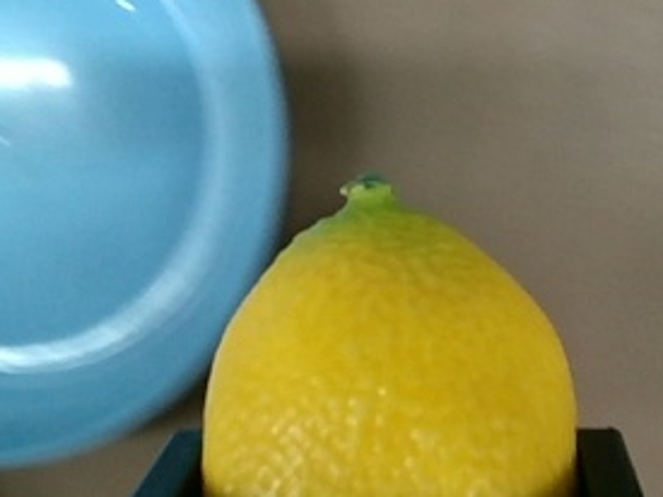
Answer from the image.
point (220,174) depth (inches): 11.5
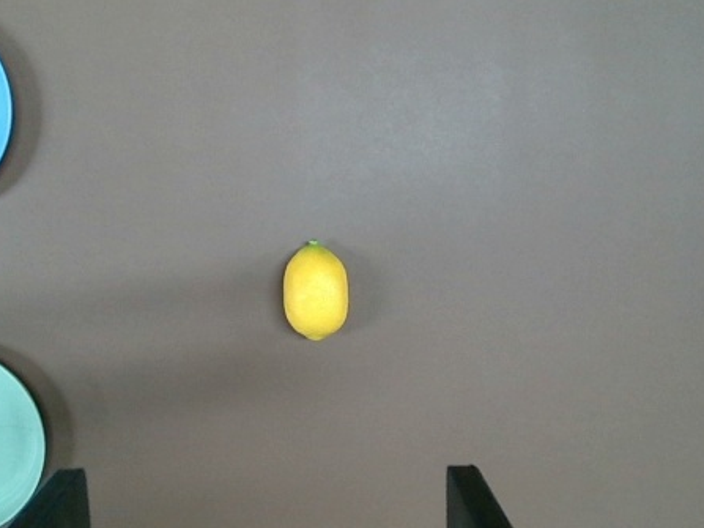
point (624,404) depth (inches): 25.0
